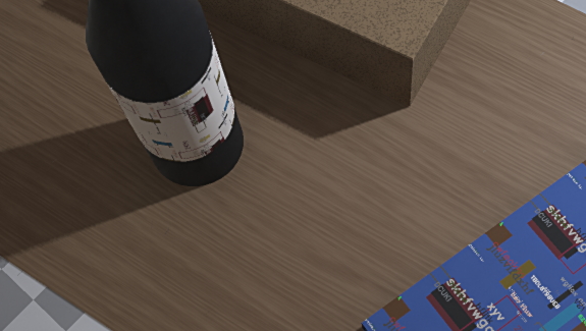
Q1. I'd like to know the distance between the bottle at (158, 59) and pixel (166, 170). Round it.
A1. 13 cm

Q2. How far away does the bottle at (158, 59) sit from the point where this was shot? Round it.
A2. 44 cm

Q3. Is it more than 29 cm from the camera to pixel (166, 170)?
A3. Yes

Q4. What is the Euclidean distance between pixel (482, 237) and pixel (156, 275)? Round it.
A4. 20 cm

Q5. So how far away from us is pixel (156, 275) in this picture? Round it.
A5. 55 cm

